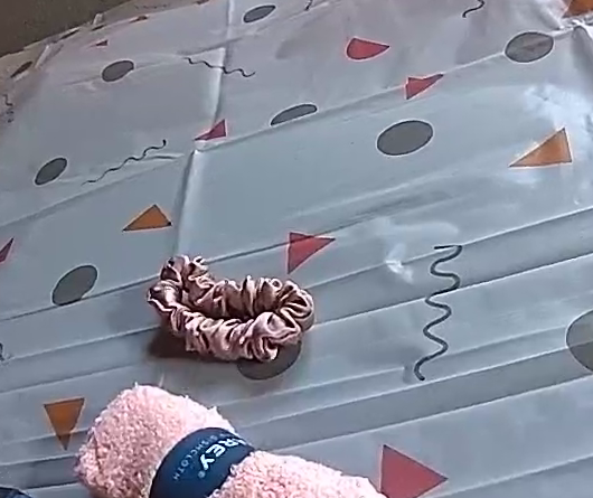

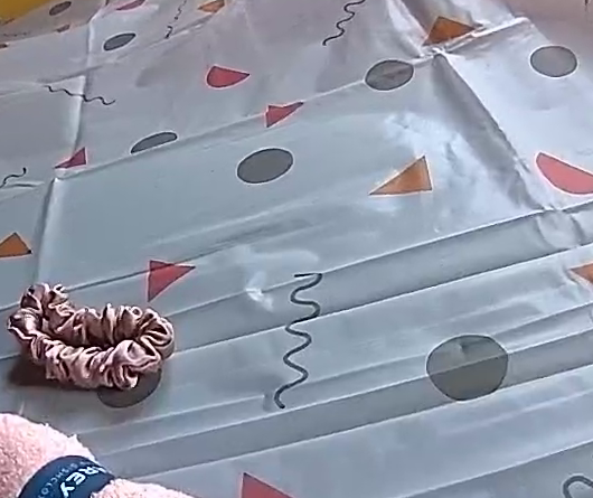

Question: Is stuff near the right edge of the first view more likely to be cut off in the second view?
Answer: No.

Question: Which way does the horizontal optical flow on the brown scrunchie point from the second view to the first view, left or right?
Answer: Right.

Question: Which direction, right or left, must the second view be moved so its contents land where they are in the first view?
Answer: Right.

